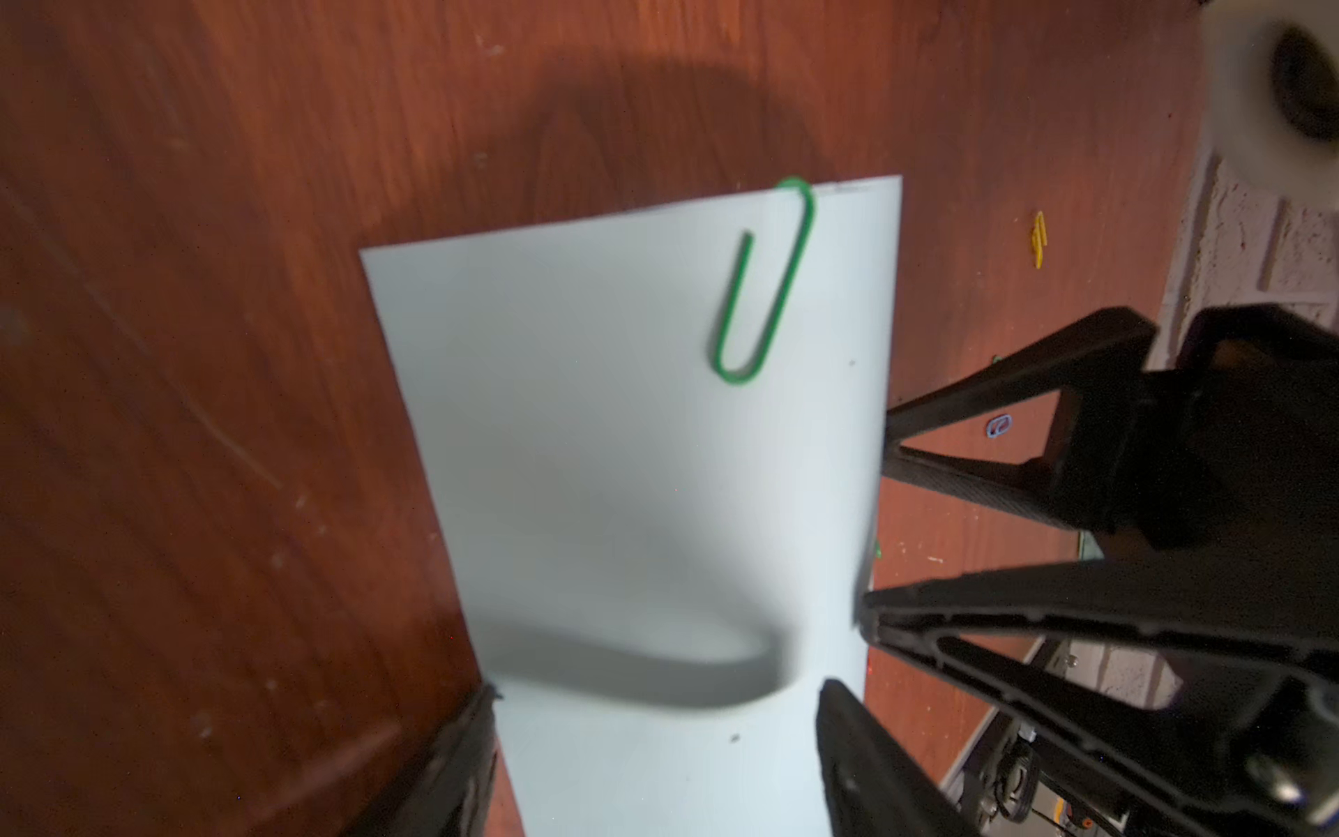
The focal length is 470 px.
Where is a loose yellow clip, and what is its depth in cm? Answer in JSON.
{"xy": [1040, 238], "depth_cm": 22.3}
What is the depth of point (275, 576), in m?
0.070
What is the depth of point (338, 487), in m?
0.073
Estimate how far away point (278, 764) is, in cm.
7.5
